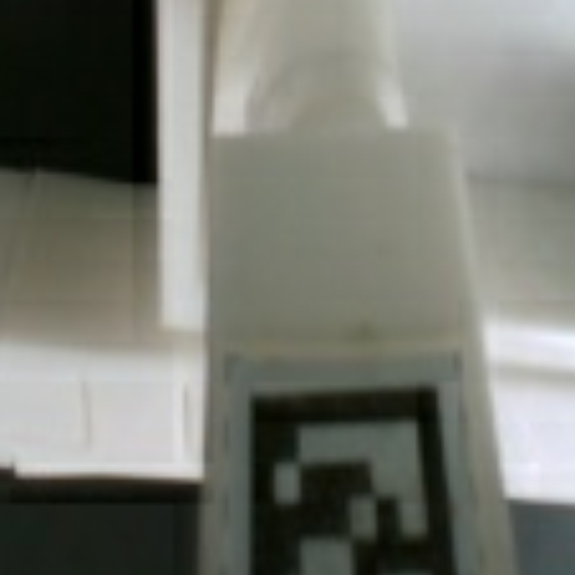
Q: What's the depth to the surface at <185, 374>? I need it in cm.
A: 15.9 centimeters
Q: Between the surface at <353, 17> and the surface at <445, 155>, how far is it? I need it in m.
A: 0.023 meters
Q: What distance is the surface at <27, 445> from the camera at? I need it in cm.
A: 16.5 centimeters
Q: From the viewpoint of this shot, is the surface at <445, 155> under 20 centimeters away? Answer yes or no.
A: yes
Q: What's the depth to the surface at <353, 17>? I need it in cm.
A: 11.0 centimeters
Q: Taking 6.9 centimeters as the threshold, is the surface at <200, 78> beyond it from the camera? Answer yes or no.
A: yes
